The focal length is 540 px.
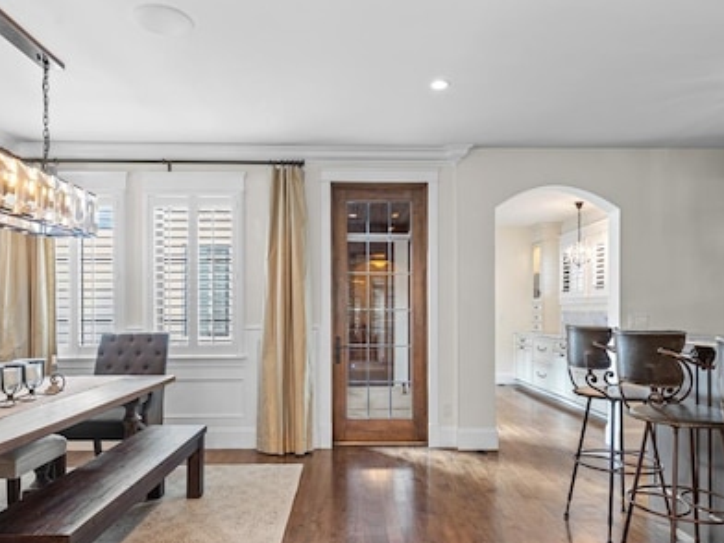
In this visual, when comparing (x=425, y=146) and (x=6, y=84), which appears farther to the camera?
(x=425, y=146)

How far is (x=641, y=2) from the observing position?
103 inches

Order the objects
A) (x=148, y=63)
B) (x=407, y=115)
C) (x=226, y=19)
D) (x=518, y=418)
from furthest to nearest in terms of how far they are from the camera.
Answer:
(x=518, y=418) → (x=407, y=115) → (x=148, y=63) → (x=226, y=19)

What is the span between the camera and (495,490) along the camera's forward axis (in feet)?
12.0

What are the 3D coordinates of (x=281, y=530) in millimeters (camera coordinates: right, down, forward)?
(-455, 1480, 2973)

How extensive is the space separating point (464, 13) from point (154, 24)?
154 cm

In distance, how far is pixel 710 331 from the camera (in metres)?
4.84

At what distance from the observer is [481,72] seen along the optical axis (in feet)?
11.1

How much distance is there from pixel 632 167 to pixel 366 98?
2671 mm

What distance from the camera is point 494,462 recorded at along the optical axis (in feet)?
14.3

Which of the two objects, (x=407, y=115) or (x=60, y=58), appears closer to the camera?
(x=60, y=58)

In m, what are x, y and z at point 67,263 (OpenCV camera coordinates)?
(-2.63, -0.06, 4.90)

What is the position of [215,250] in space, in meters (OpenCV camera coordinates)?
(-1.32, -0.18, 4.94)

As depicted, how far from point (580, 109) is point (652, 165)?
55.7 inches

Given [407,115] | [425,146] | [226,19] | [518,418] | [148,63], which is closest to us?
[226,19]

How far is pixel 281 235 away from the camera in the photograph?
15.6ft

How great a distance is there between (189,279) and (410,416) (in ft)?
7.79

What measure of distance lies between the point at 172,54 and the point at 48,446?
2.32 meters

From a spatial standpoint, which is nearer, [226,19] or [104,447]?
[226,19]

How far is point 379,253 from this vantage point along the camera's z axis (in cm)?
503

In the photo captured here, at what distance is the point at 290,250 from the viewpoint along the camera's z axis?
15.6ft

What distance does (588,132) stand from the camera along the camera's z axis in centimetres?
450

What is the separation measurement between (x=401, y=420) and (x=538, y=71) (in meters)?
3.09
